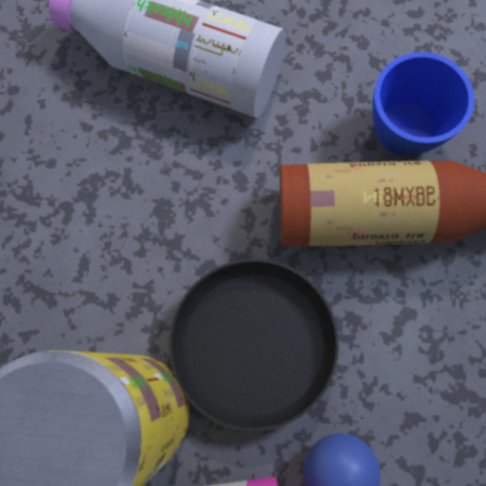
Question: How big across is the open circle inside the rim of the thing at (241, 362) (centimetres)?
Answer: 9.0

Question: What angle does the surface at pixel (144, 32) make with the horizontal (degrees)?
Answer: 32

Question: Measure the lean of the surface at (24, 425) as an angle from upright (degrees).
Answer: 90

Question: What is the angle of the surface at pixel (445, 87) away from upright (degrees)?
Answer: 11

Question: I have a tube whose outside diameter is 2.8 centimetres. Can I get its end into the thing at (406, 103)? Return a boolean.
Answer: True

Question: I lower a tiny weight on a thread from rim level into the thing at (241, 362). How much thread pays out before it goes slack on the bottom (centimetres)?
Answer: 1.6

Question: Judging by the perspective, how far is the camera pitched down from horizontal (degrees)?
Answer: 77

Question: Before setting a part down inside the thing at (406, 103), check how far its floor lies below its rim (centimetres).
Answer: 3.8

